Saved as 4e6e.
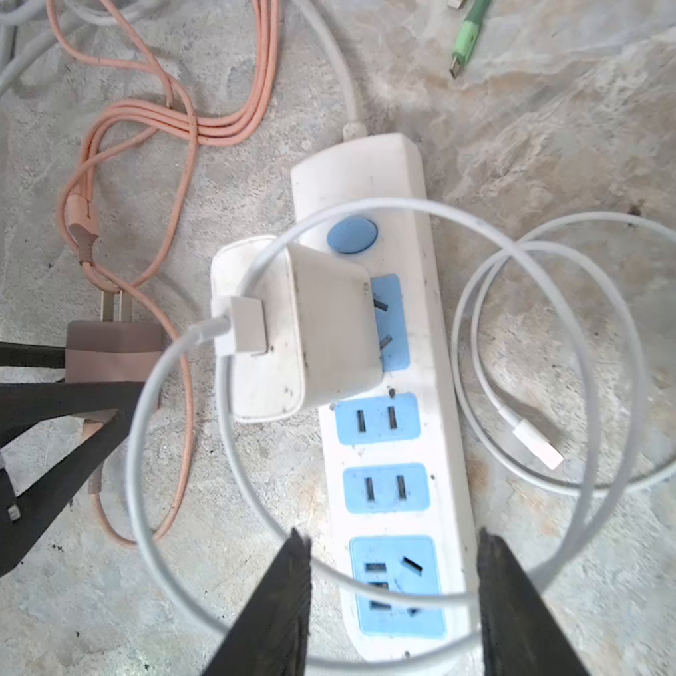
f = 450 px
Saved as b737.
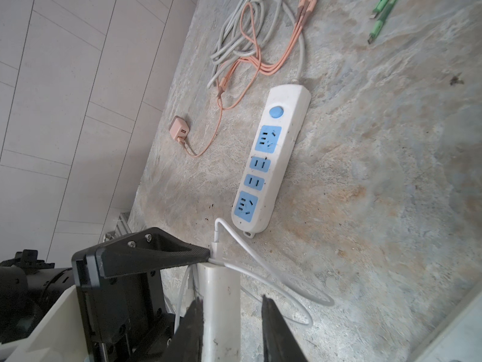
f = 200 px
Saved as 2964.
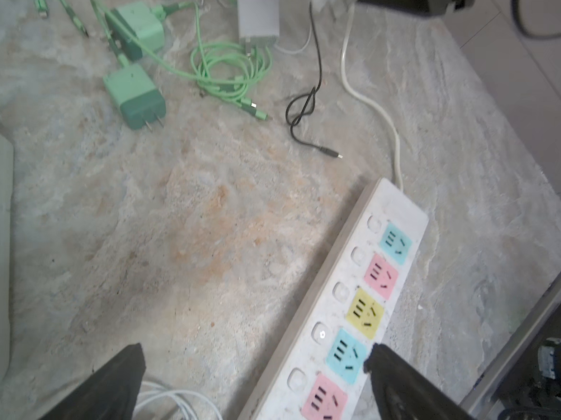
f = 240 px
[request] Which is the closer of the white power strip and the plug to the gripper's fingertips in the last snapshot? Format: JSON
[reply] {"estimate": "white power strip"}
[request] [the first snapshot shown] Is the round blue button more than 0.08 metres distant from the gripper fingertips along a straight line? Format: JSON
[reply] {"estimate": true}
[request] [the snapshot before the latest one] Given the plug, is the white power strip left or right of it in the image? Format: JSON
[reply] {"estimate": "right"}
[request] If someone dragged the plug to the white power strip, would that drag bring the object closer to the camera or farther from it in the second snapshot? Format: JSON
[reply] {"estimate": "closer"}
